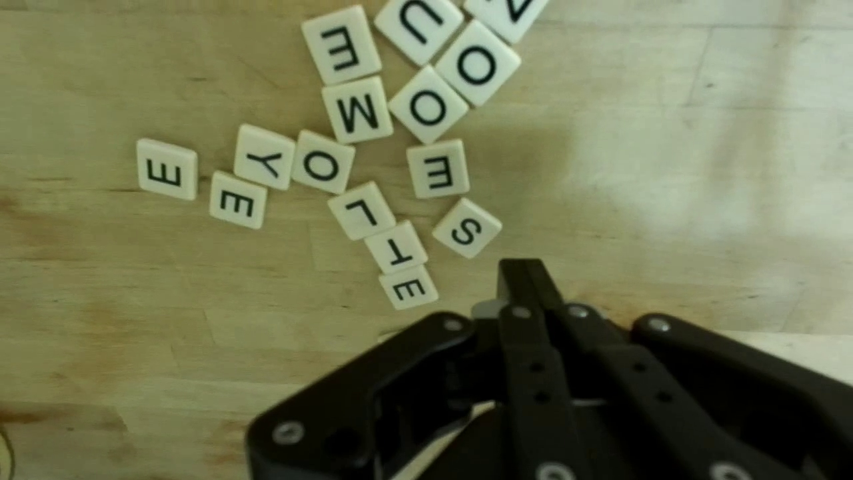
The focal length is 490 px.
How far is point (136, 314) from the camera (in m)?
0.21
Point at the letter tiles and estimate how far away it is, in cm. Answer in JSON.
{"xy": [323, 162], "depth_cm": 16.4}
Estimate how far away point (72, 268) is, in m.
0.20
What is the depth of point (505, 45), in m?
0.14
